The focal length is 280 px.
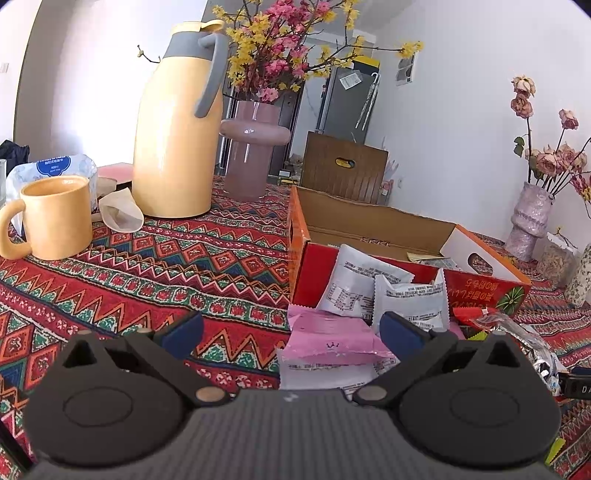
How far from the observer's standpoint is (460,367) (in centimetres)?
7.7

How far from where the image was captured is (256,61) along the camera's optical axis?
40.3 cm

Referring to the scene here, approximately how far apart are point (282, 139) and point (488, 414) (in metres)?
0.541

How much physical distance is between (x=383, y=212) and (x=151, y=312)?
1.261ft

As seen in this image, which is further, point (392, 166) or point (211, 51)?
point (392, 166)

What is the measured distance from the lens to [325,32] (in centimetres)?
329.9

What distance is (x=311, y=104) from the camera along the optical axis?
417.6cm

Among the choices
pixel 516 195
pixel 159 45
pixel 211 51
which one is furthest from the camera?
pixel 159 45

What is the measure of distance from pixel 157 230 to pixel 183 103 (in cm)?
17.9

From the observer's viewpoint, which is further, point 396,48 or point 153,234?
point 396,48

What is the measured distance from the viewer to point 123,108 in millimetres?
2112

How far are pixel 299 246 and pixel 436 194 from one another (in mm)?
1500

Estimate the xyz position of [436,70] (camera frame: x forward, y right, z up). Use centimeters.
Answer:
(144.2, 100.8, 122.6)

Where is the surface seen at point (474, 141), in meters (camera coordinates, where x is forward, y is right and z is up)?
(1.113, 0.931, 0.536)

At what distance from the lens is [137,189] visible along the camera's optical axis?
1.205ft

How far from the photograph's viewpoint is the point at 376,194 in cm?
126.5

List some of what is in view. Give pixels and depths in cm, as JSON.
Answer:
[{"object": "pink packet", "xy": [332, 338], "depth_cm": 17.3}, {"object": "box", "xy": [369, 229], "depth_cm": 46.2}, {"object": "yellow mug", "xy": [55, 218], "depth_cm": 20.9}]

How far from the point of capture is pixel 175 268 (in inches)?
10.90
